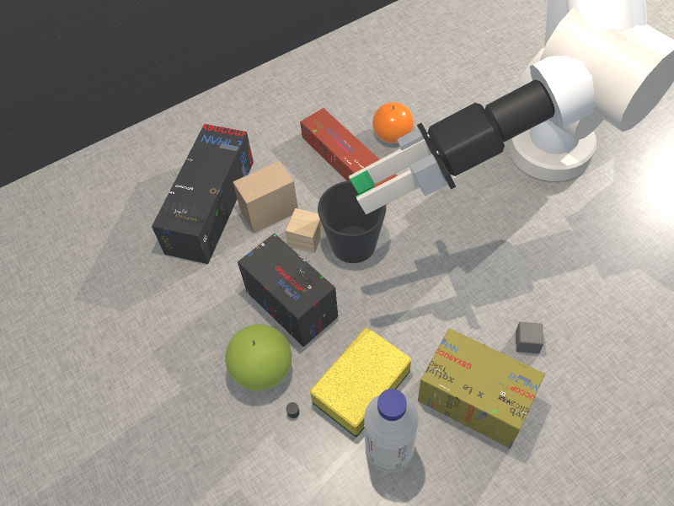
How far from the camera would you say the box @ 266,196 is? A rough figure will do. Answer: 984 mm
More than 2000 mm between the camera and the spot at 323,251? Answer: no
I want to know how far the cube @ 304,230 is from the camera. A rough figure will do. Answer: 983 mm
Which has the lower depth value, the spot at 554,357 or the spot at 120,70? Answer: the spot at 554,357
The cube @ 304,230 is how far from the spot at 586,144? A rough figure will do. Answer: 442 mm
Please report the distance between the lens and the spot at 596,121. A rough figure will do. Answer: 989 mm
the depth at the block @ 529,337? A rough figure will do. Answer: 892 mm
